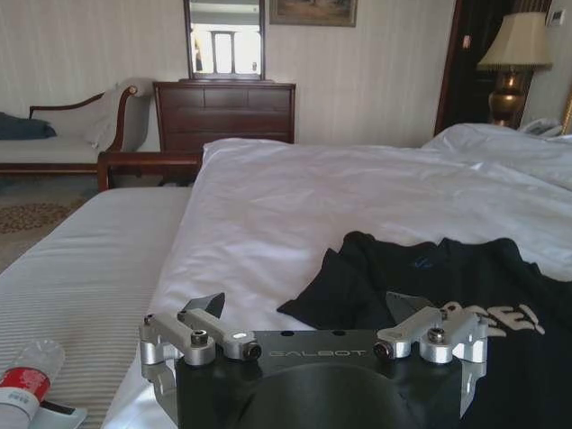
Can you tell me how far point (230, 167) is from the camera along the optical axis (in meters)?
1.196

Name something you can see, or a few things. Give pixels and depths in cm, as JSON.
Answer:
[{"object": "shirt", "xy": [448, 296], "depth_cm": 49.9}]

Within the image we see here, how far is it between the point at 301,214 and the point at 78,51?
129.61 inches

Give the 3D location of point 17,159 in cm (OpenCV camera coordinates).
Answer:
(-202.2, -41.0, 266.2)

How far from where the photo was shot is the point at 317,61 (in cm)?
336.2

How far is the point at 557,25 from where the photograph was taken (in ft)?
7.378

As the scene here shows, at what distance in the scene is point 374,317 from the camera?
1.390 feet

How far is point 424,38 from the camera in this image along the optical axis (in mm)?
3397

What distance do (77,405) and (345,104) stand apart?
343.4 centimetres

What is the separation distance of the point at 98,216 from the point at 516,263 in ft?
3.990

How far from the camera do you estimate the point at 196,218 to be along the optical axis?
0.775 meters

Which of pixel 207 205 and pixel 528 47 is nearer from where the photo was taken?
pixel 207 205

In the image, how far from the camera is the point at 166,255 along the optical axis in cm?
96.6

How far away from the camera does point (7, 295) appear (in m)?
0.780

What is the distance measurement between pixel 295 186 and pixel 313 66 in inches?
108.80

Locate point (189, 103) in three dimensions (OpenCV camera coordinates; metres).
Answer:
(-0.790, -0.913, 2.918)

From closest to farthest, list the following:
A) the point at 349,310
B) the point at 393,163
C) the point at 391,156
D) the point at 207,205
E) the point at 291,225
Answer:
the point at 349,310 → the point at 291,225 → the point at 207,205 → the point at 393,163 → the point at 391,156

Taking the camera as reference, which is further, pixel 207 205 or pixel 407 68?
pixel 407 68
